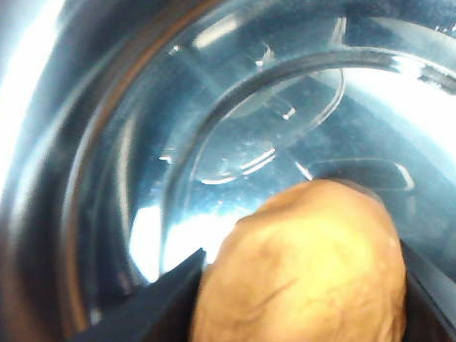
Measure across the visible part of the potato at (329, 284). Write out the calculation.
Real size: about 4.2 cm
Opposite edges: (202, 284), (404, 284)
Size in pixels = 404 - 202 = 202 px
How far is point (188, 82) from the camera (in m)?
0.15
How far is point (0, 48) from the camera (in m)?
0.12
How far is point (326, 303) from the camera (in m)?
0.08
